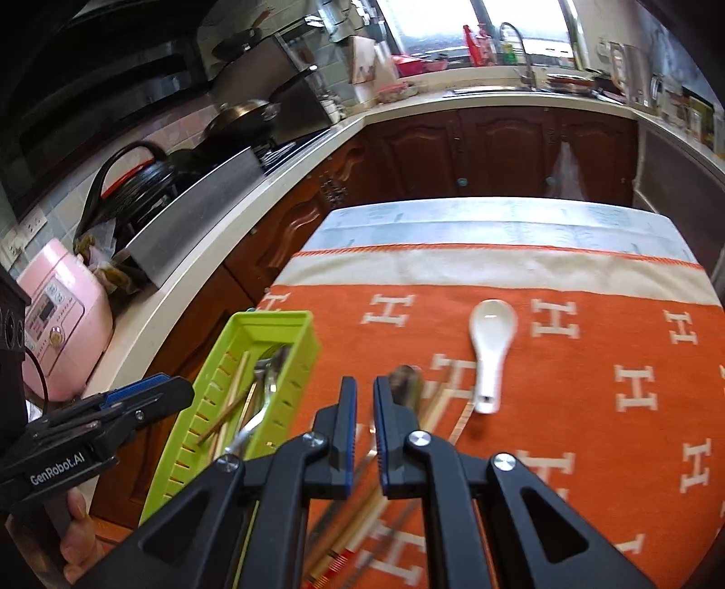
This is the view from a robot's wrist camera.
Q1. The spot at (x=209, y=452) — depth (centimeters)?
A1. 23.3

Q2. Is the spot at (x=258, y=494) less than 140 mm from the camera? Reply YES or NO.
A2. YES

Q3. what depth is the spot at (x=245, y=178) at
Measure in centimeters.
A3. 49.1

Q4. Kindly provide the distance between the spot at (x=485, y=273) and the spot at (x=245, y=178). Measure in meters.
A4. 0.491

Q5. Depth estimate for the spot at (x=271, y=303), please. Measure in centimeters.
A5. 37.3

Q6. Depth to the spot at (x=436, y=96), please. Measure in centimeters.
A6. 84.4

